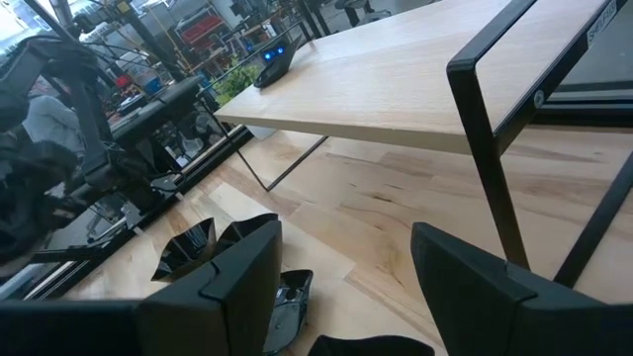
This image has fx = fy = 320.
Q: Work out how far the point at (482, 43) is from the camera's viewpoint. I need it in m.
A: Around 0.114 m.
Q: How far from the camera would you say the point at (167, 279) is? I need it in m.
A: Around 0.412 m.
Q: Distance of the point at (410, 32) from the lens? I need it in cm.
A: Around 28.3 cm.
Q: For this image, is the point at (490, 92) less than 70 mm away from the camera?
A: No.
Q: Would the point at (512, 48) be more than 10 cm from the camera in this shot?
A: Yes.
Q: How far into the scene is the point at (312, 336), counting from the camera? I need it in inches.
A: Around 10.5 in.
